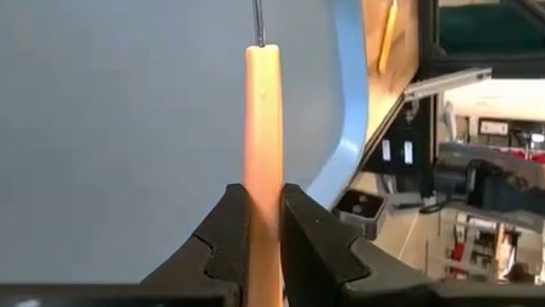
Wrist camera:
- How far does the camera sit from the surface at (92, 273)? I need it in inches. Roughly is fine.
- Roughly 7 inches from the viewpoint.
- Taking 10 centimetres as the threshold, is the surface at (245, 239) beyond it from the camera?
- No.
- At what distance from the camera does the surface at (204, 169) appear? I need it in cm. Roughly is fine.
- About 25 centimetres.
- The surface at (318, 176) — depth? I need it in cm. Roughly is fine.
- 39 centimetres.
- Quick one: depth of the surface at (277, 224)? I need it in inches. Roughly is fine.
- It's about 4 inches away.
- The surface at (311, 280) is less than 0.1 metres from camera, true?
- Yes.
